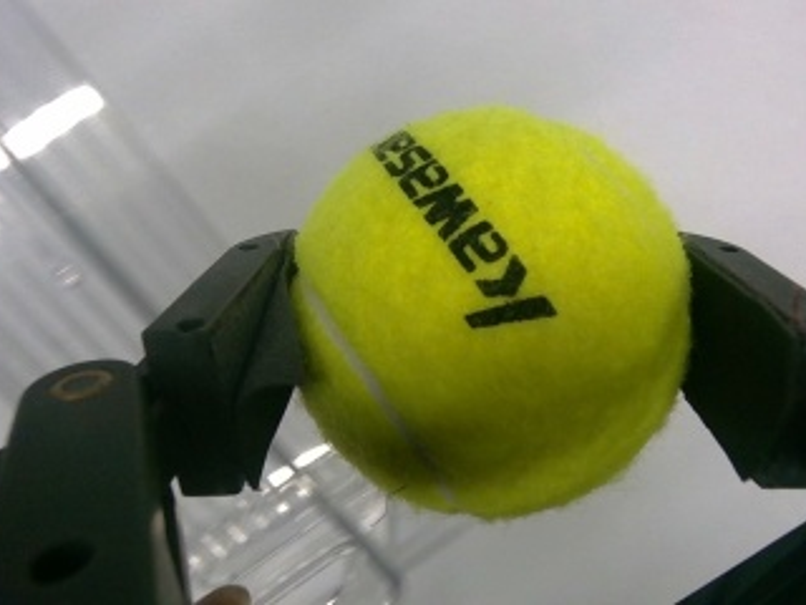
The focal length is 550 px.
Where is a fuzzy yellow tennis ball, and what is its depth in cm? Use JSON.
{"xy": [489, 286], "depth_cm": 7.5}
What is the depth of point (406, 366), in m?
0.08
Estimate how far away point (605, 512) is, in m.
0.22
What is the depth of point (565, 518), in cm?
22.2
